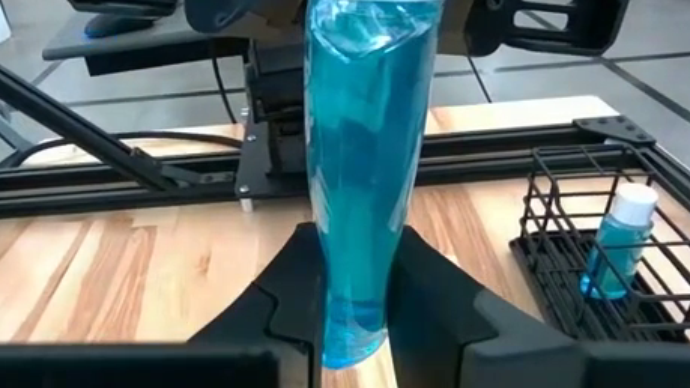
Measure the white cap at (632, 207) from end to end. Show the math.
Actual size: about 2.8 cm
Edges: (628, 225), (639, 184)
Size in pixels = sqrt((639 - 628)^2 + (225 - 184)^2) = 42 px
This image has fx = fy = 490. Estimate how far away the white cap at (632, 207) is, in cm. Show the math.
Depth = focal length * actual size / size in pixels = 490 * 2.8 / 42 = 32.7 cm
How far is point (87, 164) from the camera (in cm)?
56.7
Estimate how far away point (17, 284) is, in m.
0.436
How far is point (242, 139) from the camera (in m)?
0.633
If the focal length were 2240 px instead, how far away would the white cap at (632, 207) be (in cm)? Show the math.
Depth = focal length * actual size / size in pixels = 2240 * 2.8 / 42 = 149.3 cm
